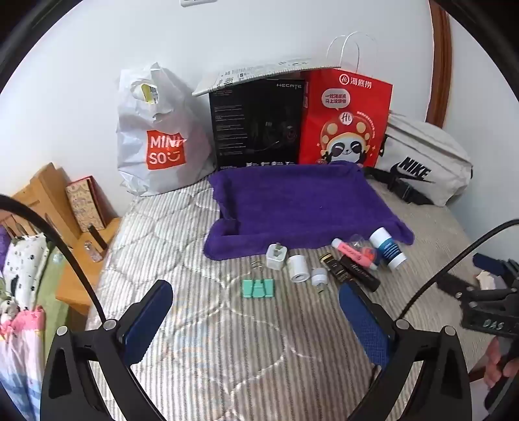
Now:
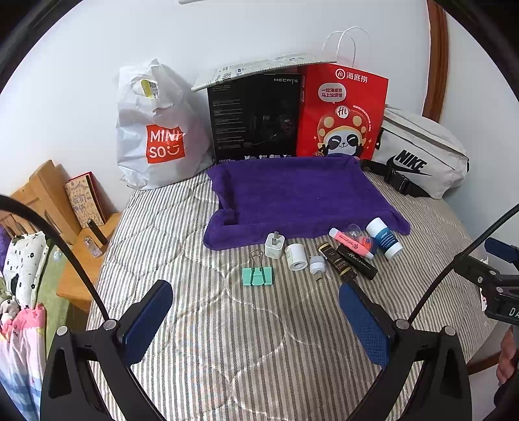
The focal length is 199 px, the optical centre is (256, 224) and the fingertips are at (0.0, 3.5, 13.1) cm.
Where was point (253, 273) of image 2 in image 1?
[254, 285]
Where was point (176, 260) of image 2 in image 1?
[176, 269]
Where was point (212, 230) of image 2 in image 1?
[212, 240]
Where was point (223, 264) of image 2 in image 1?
[224, 275]
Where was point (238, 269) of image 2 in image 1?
[238, 280]
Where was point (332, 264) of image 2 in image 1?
[335, 276]
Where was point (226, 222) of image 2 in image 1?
[227, 232]
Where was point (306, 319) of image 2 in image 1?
[307, 332]
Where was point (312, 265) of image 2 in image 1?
[314, 277]
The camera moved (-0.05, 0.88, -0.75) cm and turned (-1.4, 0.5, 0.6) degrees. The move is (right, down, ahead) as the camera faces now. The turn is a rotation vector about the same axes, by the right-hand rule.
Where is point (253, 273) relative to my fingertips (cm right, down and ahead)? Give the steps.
Match in image 1: (254, 285)
Lens distortion: small
Corrected for the turn = (254, 285) rotated by (1.4, -0.5, -0.6) degrees = (253, 280)
Disparity in y = 280 - 273 = 7 px, too small to triangulate
Depth ≈ 27.3 cm
Right of the camera = (x - centre x) · depth / focal length = (253 - 256) · 27.3 / 199 = -0.4 cm
Down from the camera = (y - centre y) · depth / focal length = (273 - 224) · 27.3 / 199 = 6.7 cm
From the fingertips = (right, down, depth) - fingertips = (-0.4, 6.7, 27.3) - (0.0, 3.5, 13.1) = (-0.4, 3.2, 14.2) cm
Between the fingers? no
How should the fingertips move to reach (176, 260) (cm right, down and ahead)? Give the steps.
Match in image 1: (176, 269)
Lens distortion: small
Corrected for the turn = (176, 269) rotated by (1.4, -0.5, -0.6) degrees = (175, 265)
Disparity in y = 265 - 260 = 5 px, too small to triangulate
Depth ≈ 30.8 cm
Right of the camera ≈ -13.2 cm
Down from the camera ≈ 5.9 cm
From the fingertips = (right, down, depth) - fingertips = (-13.2, 5.9, 30.8) - (0.0, 3.5, 13.1) = (-13.2, 2.4, 17.7) cm
Between the fingers? no
